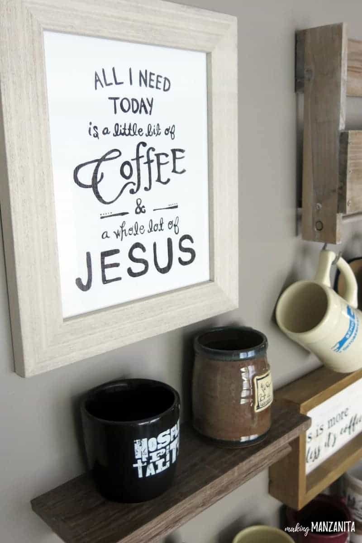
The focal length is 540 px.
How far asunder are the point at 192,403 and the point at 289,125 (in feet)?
1.35

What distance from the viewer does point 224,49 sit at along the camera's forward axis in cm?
62

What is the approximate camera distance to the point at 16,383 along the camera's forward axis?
1.71 ft

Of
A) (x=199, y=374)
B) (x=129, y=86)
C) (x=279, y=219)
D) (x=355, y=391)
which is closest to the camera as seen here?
(x=129, y=86)

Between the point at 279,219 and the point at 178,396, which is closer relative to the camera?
the point at 178,396

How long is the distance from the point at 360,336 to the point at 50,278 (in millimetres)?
484

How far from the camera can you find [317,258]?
867 millimetres

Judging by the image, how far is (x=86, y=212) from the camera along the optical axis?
20.6 inches

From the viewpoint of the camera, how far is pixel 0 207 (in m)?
0.48

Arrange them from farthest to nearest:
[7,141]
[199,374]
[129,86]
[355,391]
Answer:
1. [355,391]
2. [199,374]
3. [129,86]
4. [7,141]

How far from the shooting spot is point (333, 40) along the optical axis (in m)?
0.71

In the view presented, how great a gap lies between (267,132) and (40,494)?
0.53 m

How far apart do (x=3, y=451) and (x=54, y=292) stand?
0.54 feet

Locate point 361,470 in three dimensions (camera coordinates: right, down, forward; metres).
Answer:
(0.36, 0.40, 1.08)

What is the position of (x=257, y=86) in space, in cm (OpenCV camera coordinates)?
(10, -24, 71)

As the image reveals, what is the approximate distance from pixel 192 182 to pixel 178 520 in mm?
362

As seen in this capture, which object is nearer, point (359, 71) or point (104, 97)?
point (104, 97)

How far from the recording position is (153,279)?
59cm

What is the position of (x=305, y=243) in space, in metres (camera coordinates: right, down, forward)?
(0.19, -0.04, 0.84)

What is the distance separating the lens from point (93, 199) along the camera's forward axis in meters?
0.53

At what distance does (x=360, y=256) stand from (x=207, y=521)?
1.68 ft

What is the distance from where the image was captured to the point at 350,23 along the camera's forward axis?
850 millimetres

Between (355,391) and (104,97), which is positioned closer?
(104,97)
